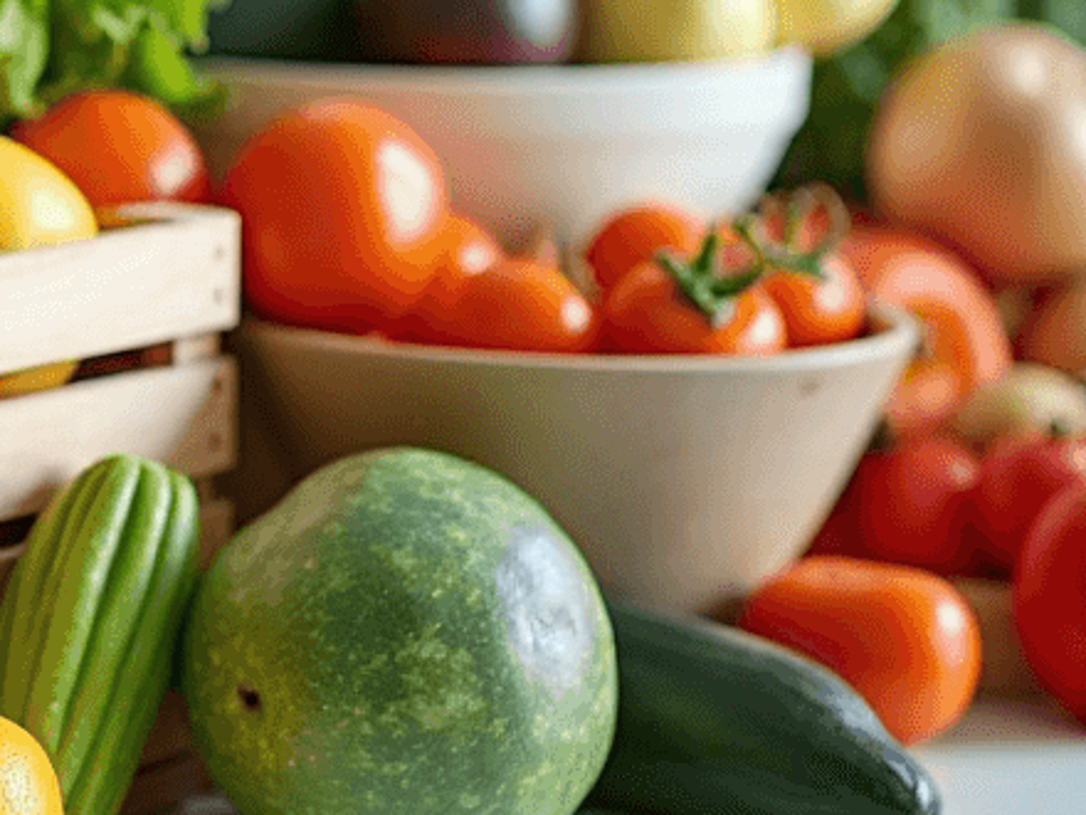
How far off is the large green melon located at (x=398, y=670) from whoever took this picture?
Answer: Roughly 149.5 cm.
